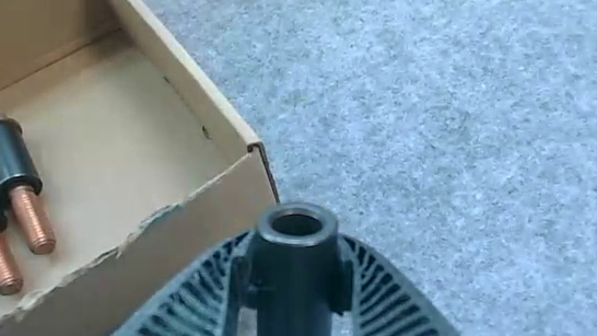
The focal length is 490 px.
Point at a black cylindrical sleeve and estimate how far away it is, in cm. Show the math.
Pixel: (293, 311)
Edges: (254, 285), (329, 285)
Size in the image = 329 - 254 = 75 px
Physical size ~ 1.8 cm
Distance = focal length * physical size / size in the image = 490 * 1.8 / 75 = 11.8 cm
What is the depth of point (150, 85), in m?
0.247
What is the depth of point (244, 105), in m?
0.236
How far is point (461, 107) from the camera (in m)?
0.226
